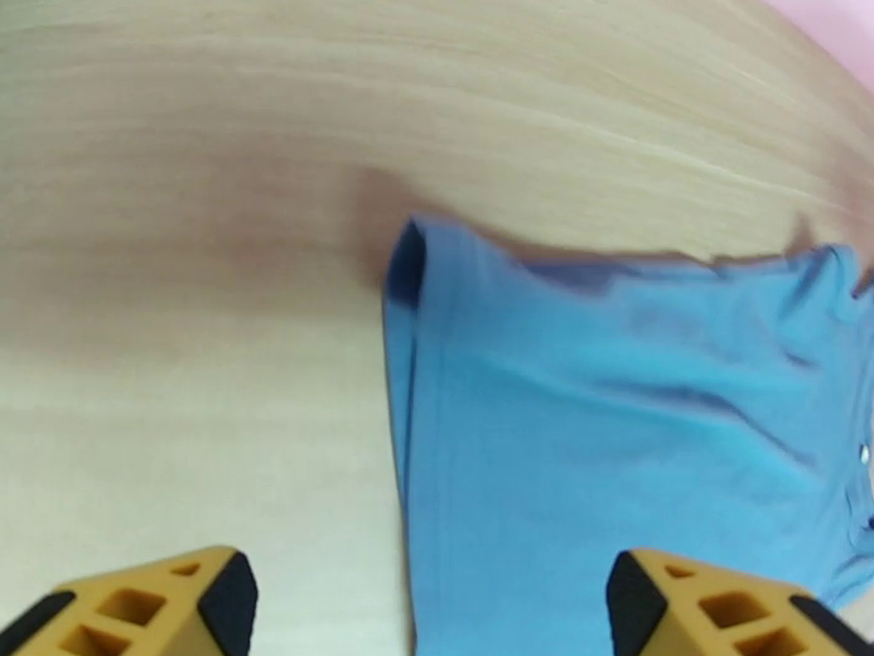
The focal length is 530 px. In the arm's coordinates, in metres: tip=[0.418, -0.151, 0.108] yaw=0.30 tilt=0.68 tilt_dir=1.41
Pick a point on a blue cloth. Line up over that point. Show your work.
Blue cloth: pixel (600, 408)
Going straight down, the gripper lands at: (334, 482)
Error right in the image ≈ 0.116 m
Error up in the image ≈ 0.024 m
Image right, in the arm's axes = (cos(yaw), sin(yaw)) = (cos(0.30), sin(0.30)) = (0.955, 0.296)
Image up, in the arm's axes = (-sin(yaw), cos(yaw)) = (-0.296, 0.955)
Move = error right × image right + error up × image up = 0.116 × (0.955, 0.296) + 0.024 × (-0.296, 0.955) = (0.104, 0.057) m
New position = tip + move = (0.418, -0.151) + (0.104, 0.057) = (0.522, -0.094) m
Length of the move = √(0.104² + 0.057²) = 0.119 m
Lined up already (within 0.02 m)? 0.119 ≥ 0.02, so no
